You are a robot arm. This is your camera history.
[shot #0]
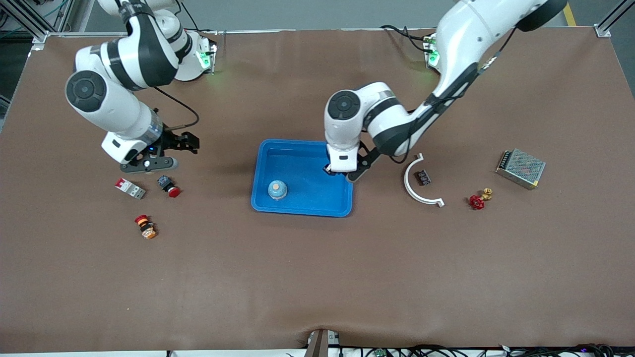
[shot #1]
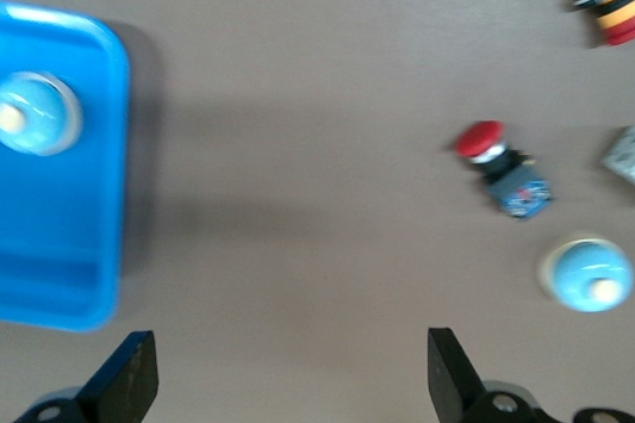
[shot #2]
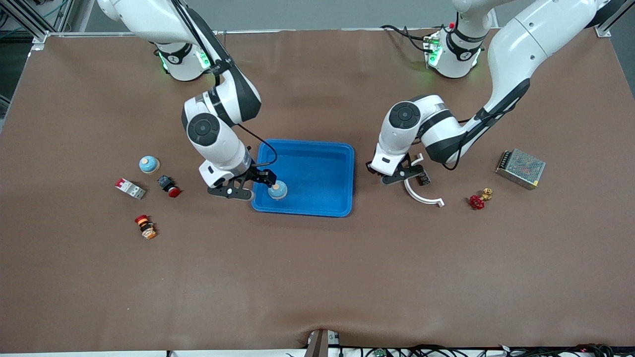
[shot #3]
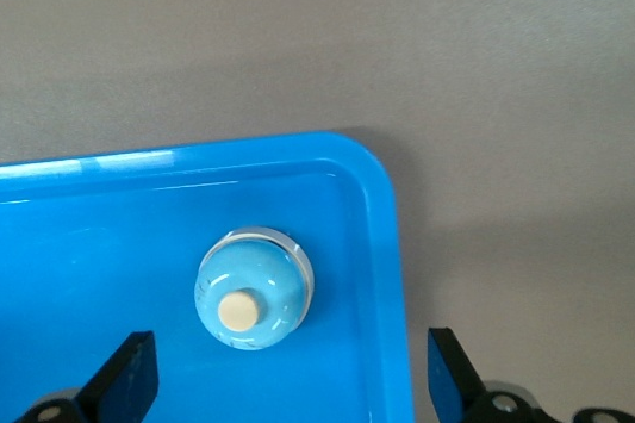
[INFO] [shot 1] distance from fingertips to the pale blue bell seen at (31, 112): 29.0 cm
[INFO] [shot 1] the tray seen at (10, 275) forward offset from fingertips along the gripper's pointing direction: 24.7 cm
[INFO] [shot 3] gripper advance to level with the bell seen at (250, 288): 6.3 cm
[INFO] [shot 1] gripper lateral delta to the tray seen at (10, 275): 27.0 cm left
